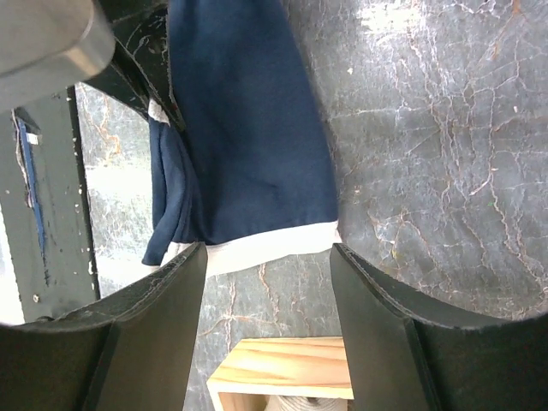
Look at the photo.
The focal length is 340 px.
[request] How far is the cloth at pixel (244, 180) beyond where the jaws currently end, along the gripper axis? Reply in plain English.
[reply] Projected onto the approach axis, the distance from the fingertips to the cloth at pixel (244, 180) comes to 7.0 cm.
[request] Does the cloth at pixel (244, 180) appear on the right-hand side relative to the gripper?
[reply] Nope.
